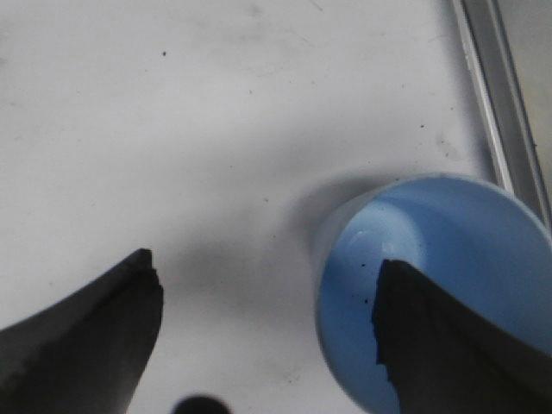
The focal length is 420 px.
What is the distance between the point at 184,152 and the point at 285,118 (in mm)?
52

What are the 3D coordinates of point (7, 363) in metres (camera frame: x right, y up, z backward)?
(-0.040, -0.026, -0.064)

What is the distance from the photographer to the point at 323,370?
20.6 cm

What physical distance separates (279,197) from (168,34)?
95 mm

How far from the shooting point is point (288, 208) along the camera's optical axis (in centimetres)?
20.7

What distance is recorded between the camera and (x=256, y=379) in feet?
0.671

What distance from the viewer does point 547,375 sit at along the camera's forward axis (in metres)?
0.066

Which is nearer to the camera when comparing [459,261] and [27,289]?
[459,261]

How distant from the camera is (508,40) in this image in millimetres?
177

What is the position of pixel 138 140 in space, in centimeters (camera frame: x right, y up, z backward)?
(-6.6, 2.3, -20.4)

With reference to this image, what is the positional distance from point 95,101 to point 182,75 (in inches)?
1.70

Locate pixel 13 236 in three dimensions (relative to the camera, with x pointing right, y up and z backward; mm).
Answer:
(-124, -23, -200)

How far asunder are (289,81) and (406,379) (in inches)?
5.84

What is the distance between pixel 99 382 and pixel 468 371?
0.229 feet

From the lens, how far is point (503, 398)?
0.067 metres

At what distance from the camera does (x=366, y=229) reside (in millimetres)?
207

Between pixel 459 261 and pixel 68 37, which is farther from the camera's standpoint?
pixel 68 37

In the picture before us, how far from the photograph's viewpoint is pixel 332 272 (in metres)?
0.205

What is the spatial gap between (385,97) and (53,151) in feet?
0.531

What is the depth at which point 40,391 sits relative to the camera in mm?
65
